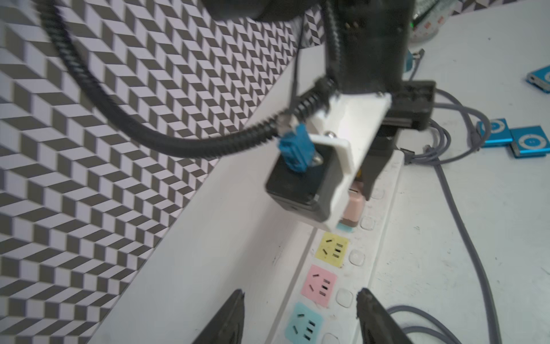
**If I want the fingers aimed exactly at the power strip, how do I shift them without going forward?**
right: 3.4cm, down: 13.2cm

